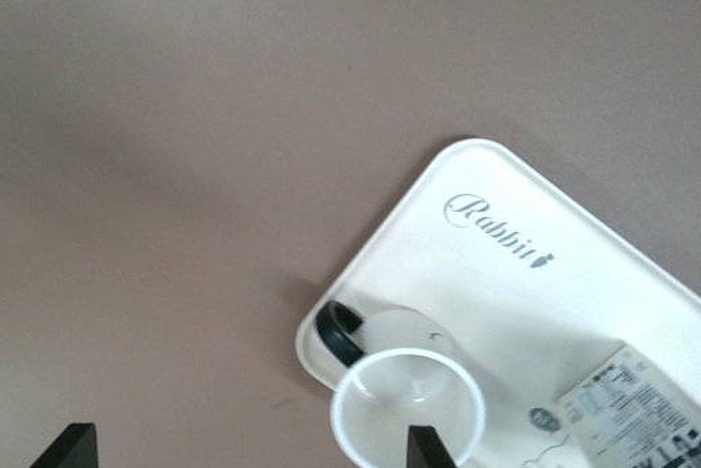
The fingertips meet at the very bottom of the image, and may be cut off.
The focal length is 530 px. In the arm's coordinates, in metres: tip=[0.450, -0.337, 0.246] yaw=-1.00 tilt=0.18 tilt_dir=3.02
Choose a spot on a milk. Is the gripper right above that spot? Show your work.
Milk: pixel (648, 446)
Going straight down, the gripper lands at: (308, 263)
Gap right in the image ≈ 0.212 m
Gap up in the image ≈ -0.088 m
Image right, in the arm's axes = (cos(yaw), sin(yaw)) = (cos(-1.00), sin(-1.00)) = (0.540, -0.841)
Image up, in the arm's axes = (-sin(yaw), cos(yaw)) = (0.841, 0.540)
Move = gap right · image right + gap up · image up = 0.212 · (0.540, -0.841) + (-0.088) · (0.841, 0.540) = (0.040, -0.226) m
New position = tip + move = (0.450, -0.337) + (0.040, -0.226) = (0.490, -0.563) m
Distance to move = √(0.040² + (-0.226)²) = 0.230 m
Lined up (within 0.02 m)? 0.230 ≥ 0.02, so no
